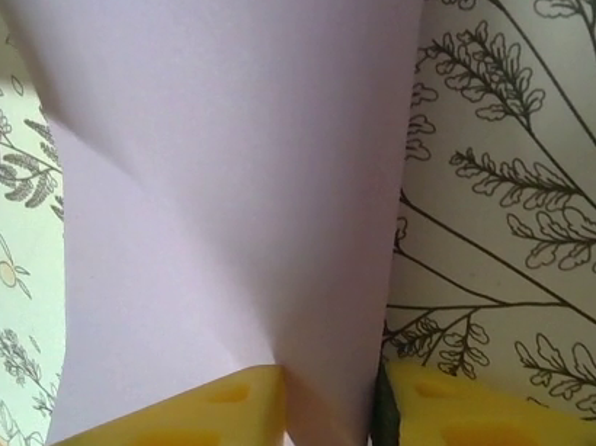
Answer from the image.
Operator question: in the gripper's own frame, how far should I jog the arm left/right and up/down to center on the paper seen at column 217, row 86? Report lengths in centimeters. Left: 2 centimeters, up: 4 centimeters.
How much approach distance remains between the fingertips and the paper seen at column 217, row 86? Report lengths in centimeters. Approx. 3 centimeters.
